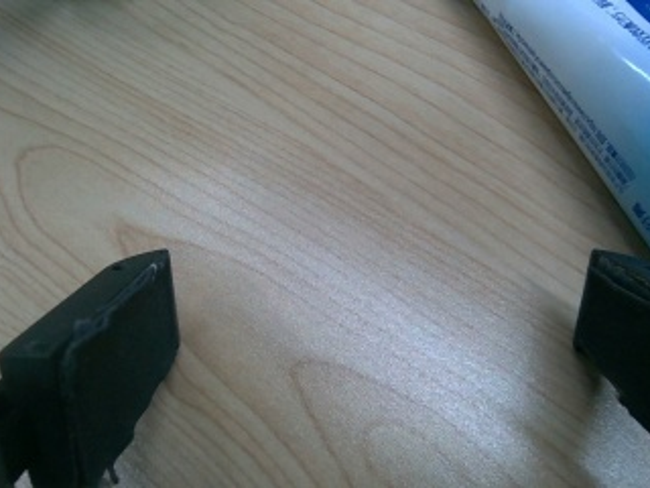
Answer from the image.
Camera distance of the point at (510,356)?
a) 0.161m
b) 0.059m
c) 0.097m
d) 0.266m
c) 0.097m
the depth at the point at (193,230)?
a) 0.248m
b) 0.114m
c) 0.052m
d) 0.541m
b) 0.114m
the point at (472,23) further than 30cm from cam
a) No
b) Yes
a) No
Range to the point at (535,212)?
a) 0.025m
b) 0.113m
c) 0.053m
b) 0.113m
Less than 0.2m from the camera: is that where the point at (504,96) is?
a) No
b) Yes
b) Yes
